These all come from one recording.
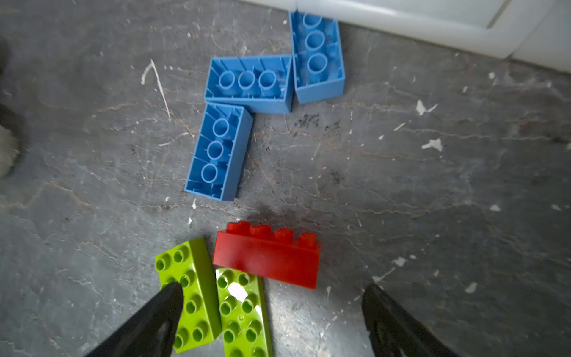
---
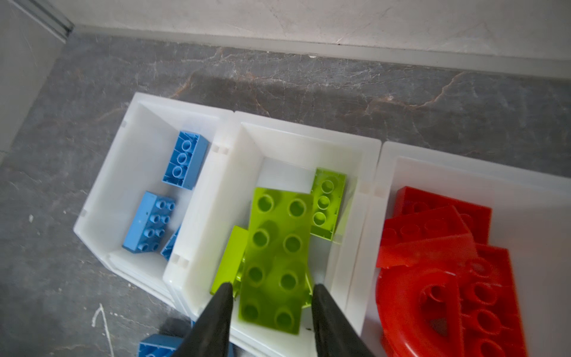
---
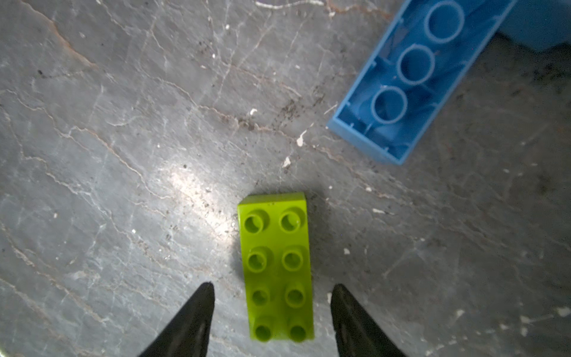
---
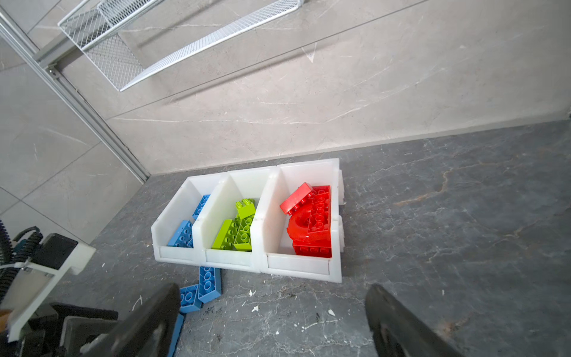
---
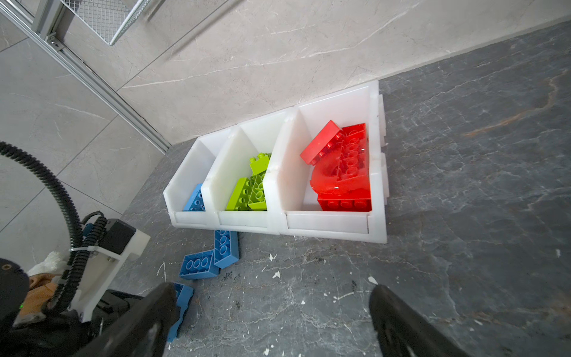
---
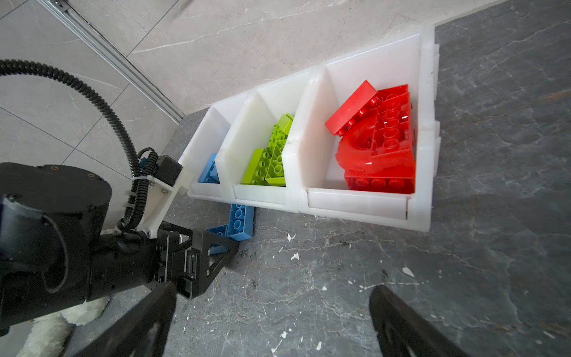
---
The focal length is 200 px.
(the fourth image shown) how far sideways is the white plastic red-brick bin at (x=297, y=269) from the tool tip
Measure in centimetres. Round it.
Measured left/right from the fingertips, the white plastic red-brick bin at (x=297, y=269) sits 4 centimeters right.
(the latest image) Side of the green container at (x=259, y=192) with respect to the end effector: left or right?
The side of the gripper that the green container at (x=259, y=192) is on is the left.
